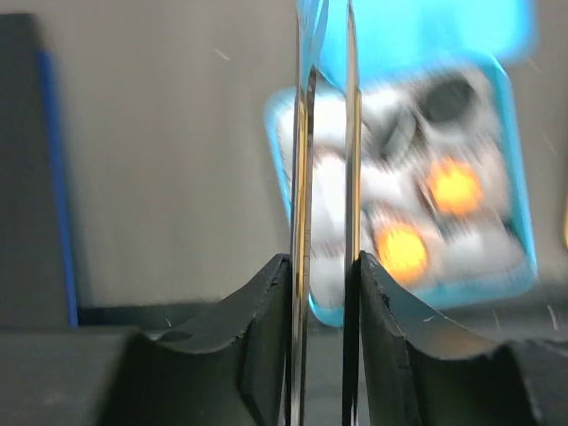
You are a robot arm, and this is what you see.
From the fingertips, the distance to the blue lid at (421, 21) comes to 28.2 centimeters.
